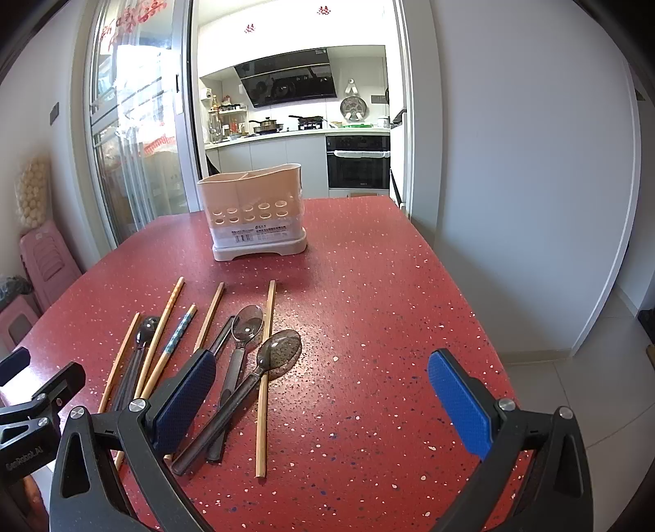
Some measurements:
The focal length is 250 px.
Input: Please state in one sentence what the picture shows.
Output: The picture shows spoons, chopsticks and a beige utensil holder on a red speckled table, with black gripper jaws in the foreground and a kitchen in the background.
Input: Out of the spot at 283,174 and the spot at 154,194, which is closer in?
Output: the spot at 283,174
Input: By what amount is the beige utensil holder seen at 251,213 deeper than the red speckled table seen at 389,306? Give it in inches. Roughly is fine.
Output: roughly 4 in
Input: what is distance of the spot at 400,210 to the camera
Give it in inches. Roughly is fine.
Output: roughly 19 in
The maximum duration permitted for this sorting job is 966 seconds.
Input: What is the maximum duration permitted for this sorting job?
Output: The maximum permitted duration is 966 seconds.
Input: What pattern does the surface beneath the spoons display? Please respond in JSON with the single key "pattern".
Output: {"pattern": "speckled"}
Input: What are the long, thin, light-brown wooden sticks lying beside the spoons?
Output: They are chopsticks.
